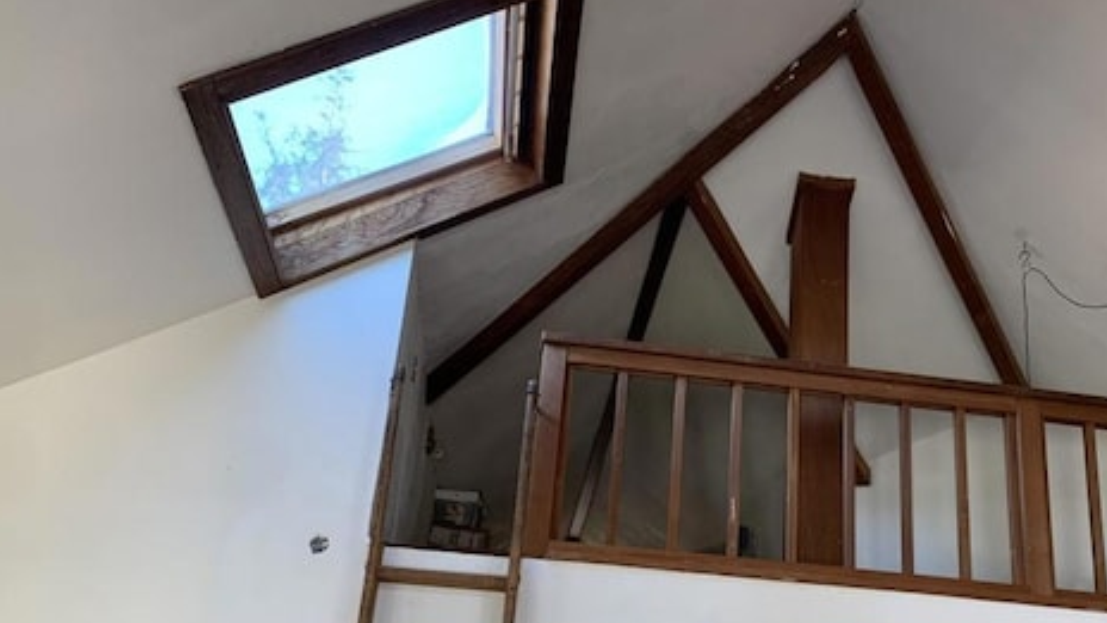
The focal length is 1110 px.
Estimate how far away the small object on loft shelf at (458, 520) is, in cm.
552.3
